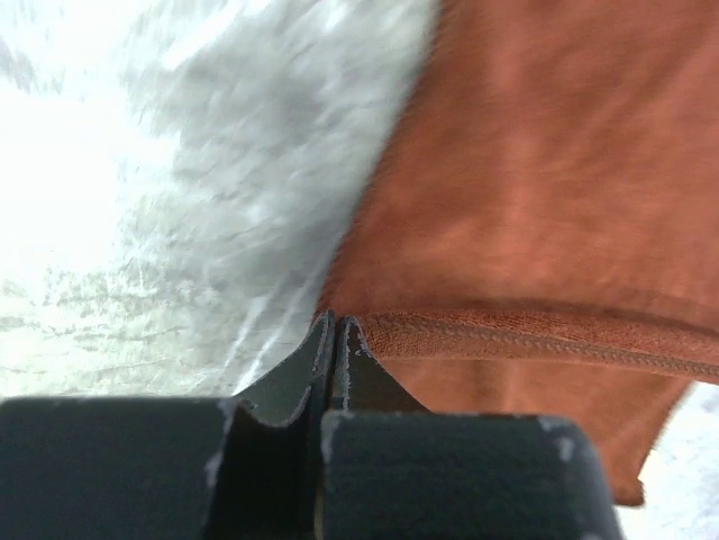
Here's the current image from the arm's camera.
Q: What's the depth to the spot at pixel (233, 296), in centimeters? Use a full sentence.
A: The distance between the lens and the spot at pixel (233, 296) is 16.7 cm.
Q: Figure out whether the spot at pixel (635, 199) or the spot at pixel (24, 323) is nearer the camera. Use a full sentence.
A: Between the spot at pixel (24, 323) and the spot at pixel (635, 199), the one that comes first in depth is the spot at pixel (24, 323).
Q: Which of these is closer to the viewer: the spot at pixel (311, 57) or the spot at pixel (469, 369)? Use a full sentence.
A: In the comparison between the spot at pixel (311, 57) and the spot at pixel (469, 369), the closer to the camera is the spot at pixel (311, 57).
